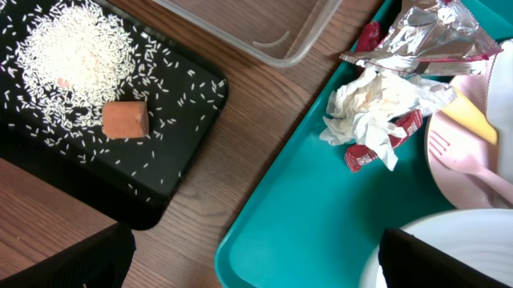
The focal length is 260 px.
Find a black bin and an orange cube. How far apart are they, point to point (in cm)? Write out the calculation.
Black bin: at (188, 120), depth ≈ 28.0 cm
Orange cube: at (125, 118), depth ≈ 26.0 cm
Gap in the image plane ≈ 5.8 cm
Depth gap = 28.0 - 26.0 = 2.0 cm
Distance = √(gap in the image plane² + depth gap²) = √(5.8² + 2.0²) = 6.1 cm
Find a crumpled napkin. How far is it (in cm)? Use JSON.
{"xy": [377, 104], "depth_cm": 20.9}
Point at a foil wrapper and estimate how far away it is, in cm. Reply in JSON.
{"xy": [434, 32], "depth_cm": 22.2}
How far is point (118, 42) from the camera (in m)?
0.268
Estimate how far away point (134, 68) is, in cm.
27.2
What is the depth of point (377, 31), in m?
0.229
